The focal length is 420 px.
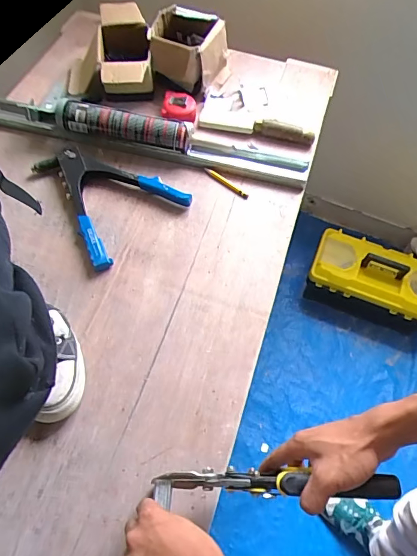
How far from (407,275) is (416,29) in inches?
25.54

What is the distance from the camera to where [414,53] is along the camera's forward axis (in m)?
0.98

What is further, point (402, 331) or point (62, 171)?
point (402, 331)

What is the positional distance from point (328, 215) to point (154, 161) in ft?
3.30

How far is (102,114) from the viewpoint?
73.8 centimetres

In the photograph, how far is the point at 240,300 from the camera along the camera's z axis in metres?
0.63

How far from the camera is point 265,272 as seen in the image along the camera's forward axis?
2.161 ft

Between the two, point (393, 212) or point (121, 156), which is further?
point (393, 212)

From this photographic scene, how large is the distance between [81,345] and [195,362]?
159mm

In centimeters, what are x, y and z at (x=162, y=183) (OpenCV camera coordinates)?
(-7.9, -16.0, 70.9)

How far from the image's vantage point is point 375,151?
50.86 inches

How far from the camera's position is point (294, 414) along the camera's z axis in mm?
1256

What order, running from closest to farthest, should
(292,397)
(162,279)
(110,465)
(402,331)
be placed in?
1. (110,465)
2. (162,279)
3. (292,397)
4. (402,331)

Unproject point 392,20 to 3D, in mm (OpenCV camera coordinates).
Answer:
(410, -574, 932)

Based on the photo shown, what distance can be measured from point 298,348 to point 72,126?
95.4 cm

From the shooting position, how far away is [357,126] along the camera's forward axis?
3.915 feet

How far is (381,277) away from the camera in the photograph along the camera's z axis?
1291 millimetres

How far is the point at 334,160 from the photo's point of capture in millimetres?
1340

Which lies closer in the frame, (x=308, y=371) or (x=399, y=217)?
(x=308, y=371)

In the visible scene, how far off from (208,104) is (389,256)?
78.2 cm

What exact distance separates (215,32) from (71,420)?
0.76 metres

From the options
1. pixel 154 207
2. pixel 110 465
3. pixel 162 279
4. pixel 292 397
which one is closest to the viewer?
pixel 110 465

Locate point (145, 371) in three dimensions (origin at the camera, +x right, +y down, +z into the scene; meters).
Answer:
(-0.085, 0.127, 0.569)
